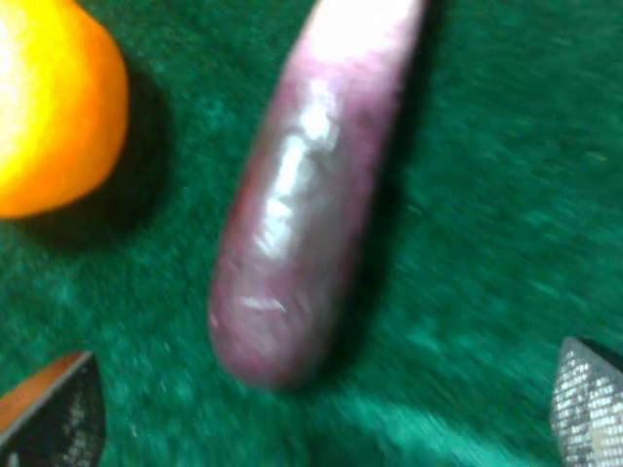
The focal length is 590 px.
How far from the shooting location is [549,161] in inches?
7.49

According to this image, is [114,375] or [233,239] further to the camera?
[114,375]

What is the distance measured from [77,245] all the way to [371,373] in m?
0.113

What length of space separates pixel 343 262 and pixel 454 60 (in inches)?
3.08

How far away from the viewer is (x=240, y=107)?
0.203 metres

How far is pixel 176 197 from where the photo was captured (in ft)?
0.687

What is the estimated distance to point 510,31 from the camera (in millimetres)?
189

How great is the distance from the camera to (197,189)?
0.684 feet

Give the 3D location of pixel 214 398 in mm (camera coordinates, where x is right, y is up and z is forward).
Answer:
(-34, -57, 206)

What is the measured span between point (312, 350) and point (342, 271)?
24mm

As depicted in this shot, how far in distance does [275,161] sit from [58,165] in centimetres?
6.2

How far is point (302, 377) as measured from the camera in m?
0.170

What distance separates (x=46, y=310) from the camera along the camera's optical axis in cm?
21.4

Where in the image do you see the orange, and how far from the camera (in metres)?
(48, 107), 0.162 metres

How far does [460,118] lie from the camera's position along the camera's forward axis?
19.3cm

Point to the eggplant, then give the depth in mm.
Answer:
[311,195], 162 mm

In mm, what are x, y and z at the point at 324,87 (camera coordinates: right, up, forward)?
(3, 41, 167)

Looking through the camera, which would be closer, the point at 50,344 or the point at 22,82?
the point at 22,82

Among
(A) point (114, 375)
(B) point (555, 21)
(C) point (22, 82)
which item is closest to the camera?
(C) point (22, 82)
